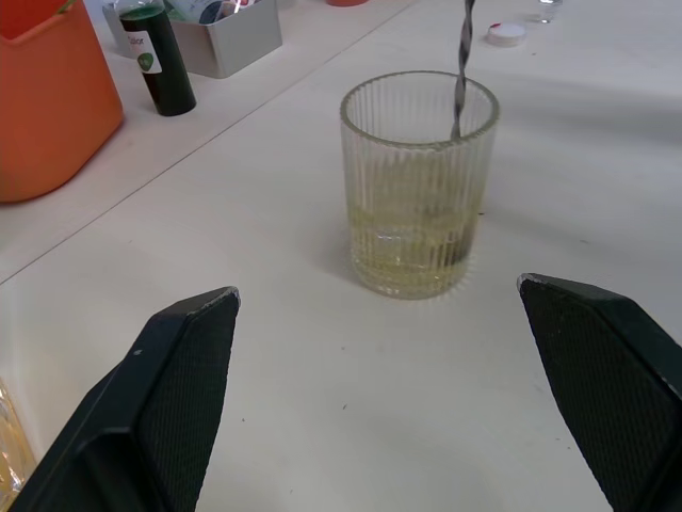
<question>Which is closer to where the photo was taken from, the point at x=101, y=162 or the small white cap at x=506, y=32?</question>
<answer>The point at x=101, y=162</answer>
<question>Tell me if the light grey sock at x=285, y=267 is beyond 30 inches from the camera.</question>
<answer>Light grey sock not found</answer>
